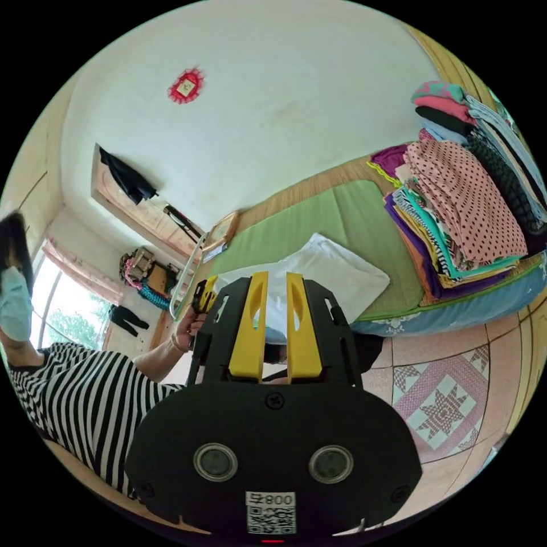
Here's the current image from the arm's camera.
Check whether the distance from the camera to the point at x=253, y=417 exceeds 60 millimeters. No
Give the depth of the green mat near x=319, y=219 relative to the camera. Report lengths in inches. 27.2
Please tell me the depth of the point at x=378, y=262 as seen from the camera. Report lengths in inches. 17.2
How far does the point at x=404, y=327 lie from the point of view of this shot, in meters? 0.344
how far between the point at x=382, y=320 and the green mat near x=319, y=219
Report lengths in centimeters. 51.0
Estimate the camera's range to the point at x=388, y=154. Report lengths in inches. 21.9
